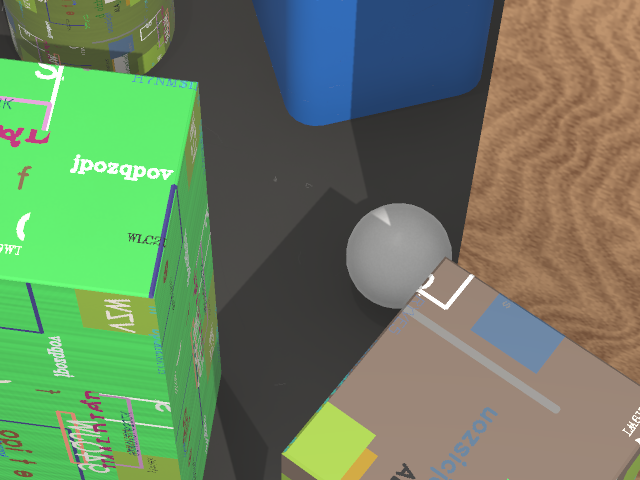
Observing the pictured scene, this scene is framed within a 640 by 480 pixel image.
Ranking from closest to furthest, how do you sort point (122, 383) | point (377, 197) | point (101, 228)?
1. point (101, 228)
2. point (122, 383)
3. point (377, 197)

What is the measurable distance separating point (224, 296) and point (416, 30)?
0.417ft

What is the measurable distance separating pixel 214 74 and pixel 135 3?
0.061 metres

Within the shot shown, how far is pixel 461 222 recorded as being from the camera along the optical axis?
697mm

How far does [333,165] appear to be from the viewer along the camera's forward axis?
709 mm

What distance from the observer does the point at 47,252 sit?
1.521 feet

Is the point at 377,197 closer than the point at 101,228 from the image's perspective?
No

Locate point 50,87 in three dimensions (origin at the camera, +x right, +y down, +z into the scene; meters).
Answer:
(-0.075, -0.043, 0.489)

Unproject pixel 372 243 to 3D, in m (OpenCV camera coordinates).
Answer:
(0.020, 0.001, 0.650)

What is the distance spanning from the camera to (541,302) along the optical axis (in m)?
0.520

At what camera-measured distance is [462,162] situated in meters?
0.711

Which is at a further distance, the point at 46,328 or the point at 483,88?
the point at 483,88

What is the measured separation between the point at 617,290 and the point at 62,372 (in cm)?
16.1

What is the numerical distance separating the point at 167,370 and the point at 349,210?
0.209m

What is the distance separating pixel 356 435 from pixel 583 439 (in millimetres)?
58

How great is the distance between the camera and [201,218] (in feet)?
1.769

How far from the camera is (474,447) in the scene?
17.50 inches

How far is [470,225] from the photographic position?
0.501 meters

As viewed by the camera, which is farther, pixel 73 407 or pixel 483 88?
pixel 483 88

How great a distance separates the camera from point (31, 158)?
478 mm

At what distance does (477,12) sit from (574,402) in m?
0.262

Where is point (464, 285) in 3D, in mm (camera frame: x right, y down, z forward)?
(39, 12, 467)

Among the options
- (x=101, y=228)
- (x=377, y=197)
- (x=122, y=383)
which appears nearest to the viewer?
(x=101, y=228)
